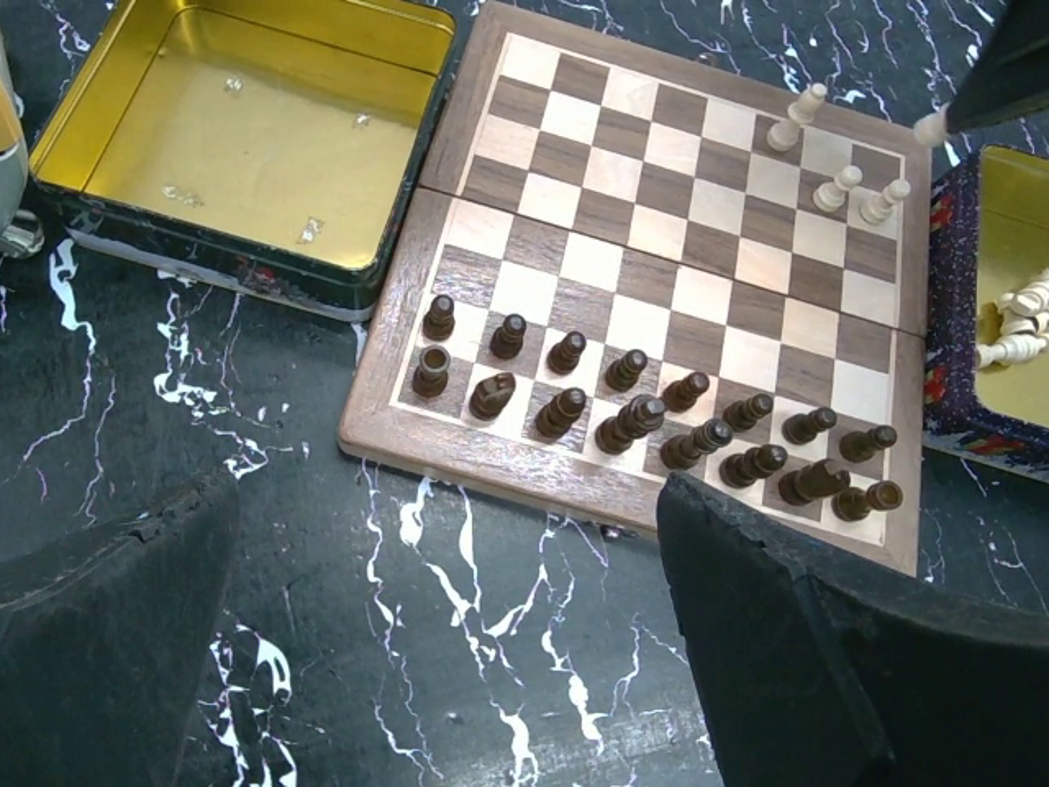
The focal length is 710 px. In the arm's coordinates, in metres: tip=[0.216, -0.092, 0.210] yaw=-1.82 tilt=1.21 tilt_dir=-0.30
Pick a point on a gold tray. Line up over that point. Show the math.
Gold tray: pixel (236, 123)
Where the gripper would land: (397, 573)
Gap right in the picture ≈ -0.099 m
Gap up in the picture ≈ 0.246 m
Picture right, in the arm's axes = (cos(yaw), sin(yaw)) = (cos(-1.82), sin(-1.82)) = (-0.247, -0.969)
Picture up, in the arm's axes = (-sin(yaw), cos(yaw)) = (0.969, -0.247)
Move = gap right * picture right + gap up * picture up = -0.099 * (-0.247, -0.969) + 0.246 * (0.969, -0.247) = (0.263, 0.035) m
Target = tip + move = (0.216, -0.092) + (0.263, 0.035) = (0.479, -0.057) m
Distance to move = sqrt(0.263^2 + 0.035^2) = 0.265 m
Already lined up (within 0.02 m)? 0.265 >= 0.02, so no
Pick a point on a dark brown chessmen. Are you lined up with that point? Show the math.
Dark brown chessmen: pixel (882, 495)
Where the gripper would land: (397, 573)
Gap right in the picture ≈ 0.218 m
Gap up in the picture ≈ 0.032 m
Picture right, in the arm's axes = (cos(yaw), sin(yaw)) = (cos(-1.82), sin(-1.82)) = (-0.247, -0.969)
Picture up, in the arm's axes = (-sin(yaw), cos(yaw)) = (0.969, -0.247)
Move = gap right * picture right + gap up * picture up = 0.218 * (-0.247, -0.969) + 0.032 * (0.969, -0.247) = (-0.023, -0.219) m
Target = tip + move = (0.216, -0.092) + (-0.023, -0.219) = (0.193, -0.311) m
Distance to move = sqrt((-0.023)^2 + (-0.219)^2) = 0.220 m
Lined up (within 0.02 m)? 0.220 >= 0.02, so no
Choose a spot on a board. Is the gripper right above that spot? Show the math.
Board: pixel (612, 220)
Where the gripper would land: (397, 573)
Gap right in the picture ≈ 0.109 m
Gap up in the picture ≈ 0.185 m
Picture right, in the arm's axes = (cos(yaw), sin(yaw)) = (cos(-1.82), sin(-1.82)) = (-0.247, -0.969)
Picture up, in the arm's axes = (-sin(yaw), cos(yaw)) = (0.969, -0.247)
Move = gap right * picture right + gap up * picture up = 0.109 * (-0.247, -0.969) + 0.185 * (0.969, -0.247) = (0.152, -0.151) m
Target = tip + move = (0.216, -0.092) + (0.152, -0.151) = (0.368, -0.243) m
Distance to move = sqrt(0.152^2 + (-0.151)^2) = 0.214 m
Lined up (within 0.02 m)? 0.214 >= 0.02, so no
